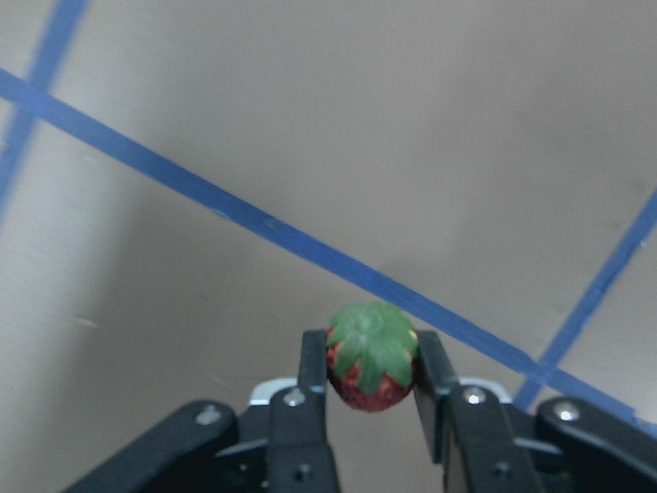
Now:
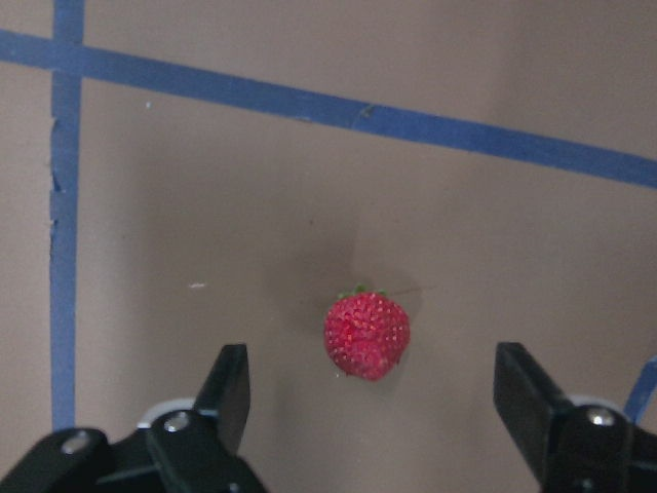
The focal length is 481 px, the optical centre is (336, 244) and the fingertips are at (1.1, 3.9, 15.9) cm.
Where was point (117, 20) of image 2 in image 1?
[84, 84]
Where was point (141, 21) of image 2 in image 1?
[104, 92]
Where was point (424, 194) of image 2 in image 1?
[302, 303]
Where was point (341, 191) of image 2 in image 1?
[234, 279]
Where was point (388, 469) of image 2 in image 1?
out of view
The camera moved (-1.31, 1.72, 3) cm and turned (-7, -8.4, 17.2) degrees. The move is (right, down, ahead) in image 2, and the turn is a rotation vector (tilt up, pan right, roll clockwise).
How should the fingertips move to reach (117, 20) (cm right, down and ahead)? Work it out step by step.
In image 1: (84, 84)
Lens distortion: small
Without the rotation = (84, 84) rotated by (7, 8.4, -17.2) degrees = (117, 101)
Disparity in y = 101 - 20 = 81 px
Pixels from centre = 101 - 244 = -143 px
Depth = (focal length * move down - pixels from centre * move ahead) / disparity = (481 * 1.72 - (-143) * 3) / 81 = (827.32 - (-429)) / 81 = 1256.32 / 81 = 15.5 cm
Right of the camera = (x - centre x) * depth / focal length = (117 - 336) * 15.5 / 481 = -7.1 cm
Down from the camera = (y - centre y) * depth / focal length = (20 - 244) * 15.5 / 481 = -7.2 cm
From the fingertips = (right, down, depth) - fingertips = (-7.1, -7.2, 15.5) - (1.1, 3.9, 15.9) = (-8.2, -11.1, -0.4) cm
Between the fingers? no
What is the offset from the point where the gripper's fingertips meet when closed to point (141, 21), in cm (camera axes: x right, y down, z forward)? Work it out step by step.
In image 1: (104, 92)
Lens distortion: small
Without the rotation = (104, 92) rotated by (7, 8.4, -17.2) degrees = (137, 102)
Disparity in y = 102 - 21 = 81 px
Pixels from centre = 102 - 244 = -142 px
Depth = (focal length * move down - pixels from centre * move ahead) / disparity = (481 * 1.72 - (-142) * 3) / 81 = (827.32 - (-426)) / 81 = 1253.32 / 81 = 15.5 cm
Right of the camera = (x - centre x) * depth / focal length = (141 - 336) * 15.5 / 481 = -6.3 cm
Down from the camera = (y - centre y) * depth / focal length = (21 - 244) * 15.5 / 481 = -7.2 cm
From the fingertips = (right, down, depth) - fingertips = (-6.3, -7.2, 15.5) - (1.1, 3.9, 15.9) = (-7.4, -11.1, -0.4) cm
Between the fingers? no
